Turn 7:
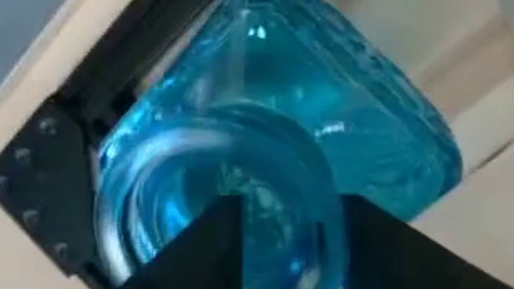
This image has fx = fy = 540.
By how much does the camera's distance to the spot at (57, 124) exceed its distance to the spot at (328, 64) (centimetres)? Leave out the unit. 9.1
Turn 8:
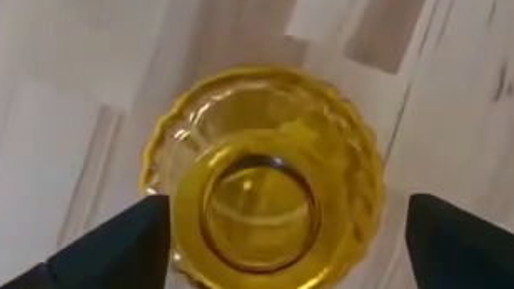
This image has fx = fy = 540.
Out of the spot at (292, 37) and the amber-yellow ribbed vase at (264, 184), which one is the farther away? spot at (292, 37)
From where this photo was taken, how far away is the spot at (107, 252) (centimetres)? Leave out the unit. 7.7
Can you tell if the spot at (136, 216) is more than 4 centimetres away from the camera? Yes
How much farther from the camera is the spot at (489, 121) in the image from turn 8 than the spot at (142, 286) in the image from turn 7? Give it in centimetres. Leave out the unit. 13.3
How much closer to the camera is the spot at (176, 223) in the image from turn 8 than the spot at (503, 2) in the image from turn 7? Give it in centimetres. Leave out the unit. 6.4
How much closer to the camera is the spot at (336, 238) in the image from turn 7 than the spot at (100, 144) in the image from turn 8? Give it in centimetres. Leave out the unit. 10.4
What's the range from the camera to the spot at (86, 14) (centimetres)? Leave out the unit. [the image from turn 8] 19.9
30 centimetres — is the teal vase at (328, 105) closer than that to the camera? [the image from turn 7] Yes
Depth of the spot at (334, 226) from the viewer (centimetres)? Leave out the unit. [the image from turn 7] 10.1
